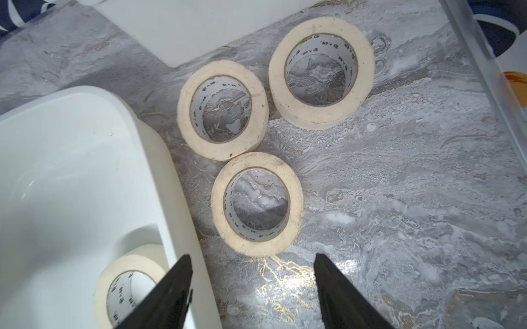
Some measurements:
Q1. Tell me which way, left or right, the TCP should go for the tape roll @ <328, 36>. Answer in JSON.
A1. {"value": "right"}

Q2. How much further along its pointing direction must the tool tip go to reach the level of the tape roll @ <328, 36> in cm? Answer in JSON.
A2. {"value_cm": 19.4}

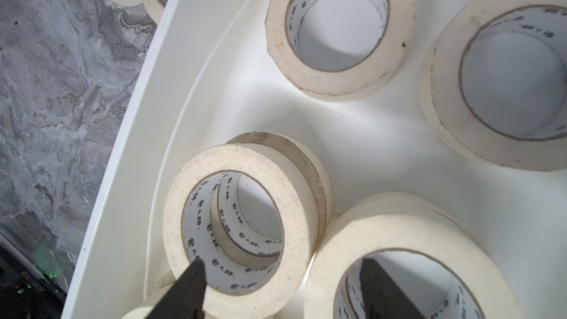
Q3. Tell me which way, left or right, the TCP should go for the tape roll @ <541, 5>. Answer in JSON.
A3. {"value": "right"}

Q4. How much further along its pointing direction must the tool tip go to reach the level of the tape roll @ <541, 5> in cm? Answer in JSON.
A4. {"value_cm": 12.0}

